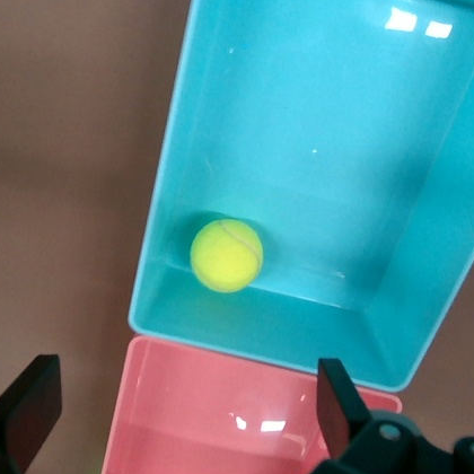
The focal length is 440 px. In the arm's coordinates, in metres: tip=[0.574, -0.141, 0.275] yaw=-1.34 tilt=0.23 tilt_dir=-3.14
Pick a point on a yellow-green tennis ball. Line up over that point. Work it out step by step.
Yellow-green tennis ball: pixel (227, 254)
Going straight down, the gripper lands at: (222, 175)
Offset right in the picture ≈ 0.006 m
Offset up in the picture ≈ -0.057 m
Picture right, in the arm's axes = (cos(yaw), sin(yaw)) = (cos(-1.34), sin(-1.34)) = (0.229, -0.973)
Picture up, in the arm's axes = (-sin(yaw), cos(yaw)) = (0.973, 0.229)
Move = offset right × picture right + offset up × picture up = 0.006 × (0.229, -0.973) + (-0.057) × (0.973, 0.229) = (-0.054, -0.019) m
Goal = tip + move = (0.574, -0.141) + (-0.054, -0.019) = (0.520, -0.160) m
Distance to move = √((-0.054)² + (-0.019)²) = 0.057 m
Lined up to begin with (within 0.02 m)? 0.057 ≥ 0.02, so no
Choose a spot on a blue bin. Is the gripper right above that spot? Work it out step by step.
Blue bin: pixel (370, 81)
Going straight down, the gripper lands at: (222, 175)
Offset right in the picture ≈ 0.133 m
Offset up in the picture ≈ 0.087 m
Picture right, in the arm's axes = (cos(yaw), sin(yaw)) = (cos(-1.34), sin(-1.34)) = (0.229, -0.973)
Picture up, in the arm's axes = (-sin(yaw), cos(yaw)) = (0.973, 0.229)
Move = offset right × picture right + offset up × picture up = 0.133 × (0.229, -0.973) + 0.087 × (0.973, 0.229) = (0.115, -0.109) m
Goal = tip + move = (0.574, -0.141) + (0.115, -0.109) = (0.689, -0.250) m
Distance to move = √(0.115² + (-0.109)²) = 0.158 m
Lined up (within 0.02 m)? 0.158 ≥ 0.02, so no
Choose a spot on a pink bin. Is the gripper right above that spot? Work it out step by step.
Pink bin: pixel (200, 412)
Going straight down, the gripper lands at: (222, 175)
Offset right in the picture ≈ -0.030 m
Offset up in the picture ≈ -0.295 m
Picture right, in the arm's axes = (cos(yaw), sin(yaw)) = (cos(-1.34), sin(-1.34)) = (0.229, -0.973)
Picture up, in the arm's axes = (-sin(yaw), cos(yaw)) = (0.973, 0.229)
Move = offset right × picture right + offset up × picture up = -0.030 × (0.229, -0.973) + (-0.295) × (0.973, 0.229) = (-0.294, -0.038) m
Goal = tip + move = (0.574, -0.141) + (-0.294, -0.038) = (0.280, -0.179) m
Distance to move = √((-0.294)² + (-0.038)²) = 0.296 m
Lined up (within 0.02 m)? 0.296 ≥ 0.02, so no
